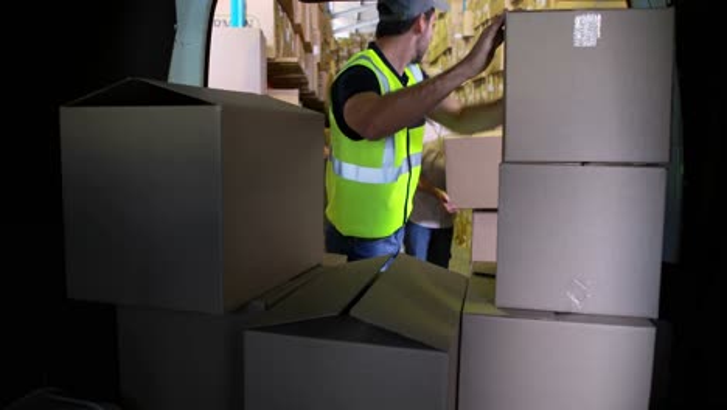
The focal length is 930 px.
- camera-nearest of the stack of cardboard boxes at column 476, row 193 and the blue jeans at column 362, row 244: The blue jeans
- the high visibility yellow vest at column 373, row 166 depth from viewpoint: 3.29 metres
